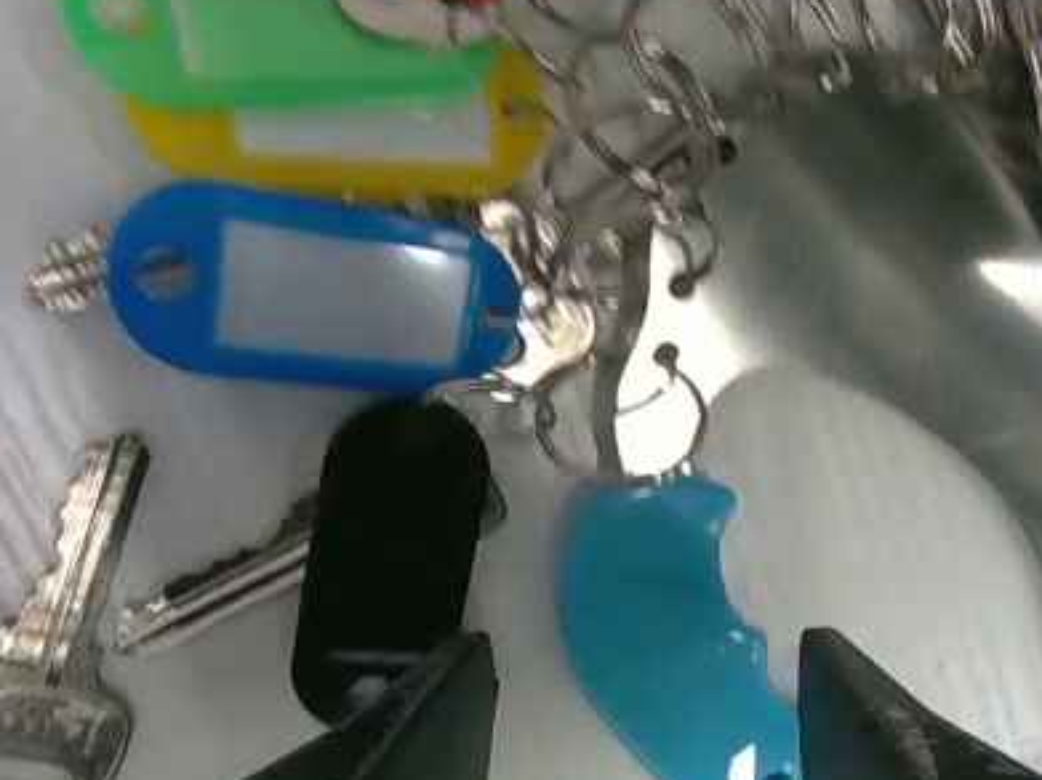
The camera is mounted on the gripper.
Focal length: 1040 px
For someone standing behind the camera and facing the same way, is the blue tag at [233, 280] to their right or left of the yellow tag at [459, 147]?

left

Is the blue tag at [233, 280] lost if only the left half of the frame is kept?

no

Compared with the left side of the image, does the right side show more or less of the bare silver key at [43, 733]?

less

